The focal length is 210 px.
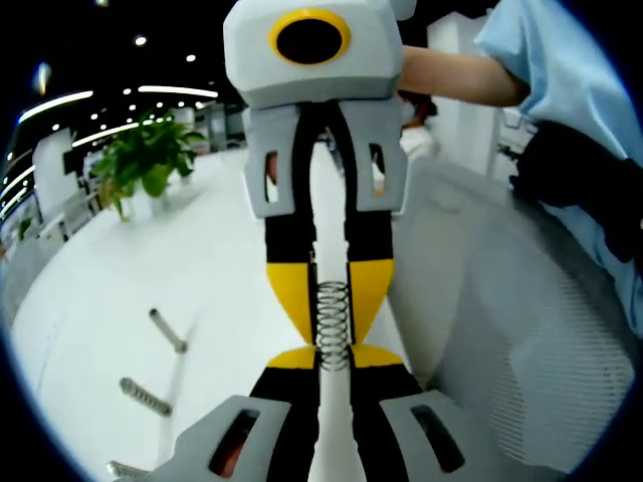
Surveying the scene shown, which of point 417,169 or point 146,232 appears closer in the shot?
point 417,169

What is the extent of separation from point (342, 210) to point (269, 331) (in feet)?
0.968

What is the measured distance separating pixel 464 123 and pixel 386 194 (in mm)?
1743

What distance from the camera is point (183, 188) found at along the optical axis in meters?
0.664

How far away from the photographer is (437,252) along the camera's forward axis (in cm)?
21.6

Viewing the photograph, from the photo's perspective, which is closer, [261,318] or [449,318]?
[449,318]

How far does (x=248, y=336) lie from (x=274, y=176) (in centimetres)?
16.0

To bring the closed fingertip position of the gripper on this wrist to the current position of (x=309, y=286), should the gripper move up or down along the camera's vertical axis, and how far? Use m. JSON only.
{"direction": "up", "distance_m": 0.039}

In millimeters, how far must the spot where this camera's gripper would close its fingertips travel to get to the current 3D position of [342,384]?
66

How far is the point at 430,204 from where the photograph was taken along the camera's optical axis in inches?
9.49

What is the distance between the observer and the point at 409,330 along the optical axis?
0.203 m

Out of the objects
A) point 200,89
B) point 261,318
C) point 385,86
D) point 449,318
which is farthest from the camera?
point 200,89

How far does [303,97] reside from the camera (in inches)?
3.32

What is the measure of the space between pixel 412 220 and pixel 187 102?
6199 millimetres

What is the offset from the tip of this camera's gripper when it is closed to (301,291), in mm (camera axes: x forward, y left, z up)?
(-16, 16, 37)

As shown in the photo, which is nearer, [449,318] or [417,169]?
[449,318]

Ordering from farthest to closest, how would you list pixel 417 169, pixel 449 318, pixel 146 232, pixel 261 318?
pixel 146 232 → pixel 417 169 → pixel 261 318 → pixel 449 318

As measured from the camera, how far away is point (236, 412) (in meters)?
0.045

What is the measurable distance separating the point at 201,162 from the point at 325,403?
154.2 cm

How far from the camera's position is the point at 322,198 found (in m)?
0.488

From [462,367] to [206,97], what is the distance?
628.2 cm

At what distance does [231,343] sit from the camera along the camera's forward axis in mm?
179

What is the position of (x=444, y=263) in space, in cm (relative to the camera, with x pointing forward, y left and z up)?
(20.4, -12.4, -1.9)

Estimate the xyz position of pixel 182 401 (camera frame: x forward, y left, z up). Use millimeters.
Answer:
(117, 129, -137)

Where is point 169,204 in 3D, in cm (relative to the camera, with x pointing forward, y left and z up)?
(52.1, 49.5, 13.0)

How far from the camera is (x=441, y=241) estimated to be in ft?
0.706

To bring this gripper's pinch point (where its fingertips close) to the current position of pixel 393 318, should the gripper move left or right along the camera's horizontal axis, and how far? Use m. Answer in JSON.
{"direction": "right", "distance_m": 0.064}
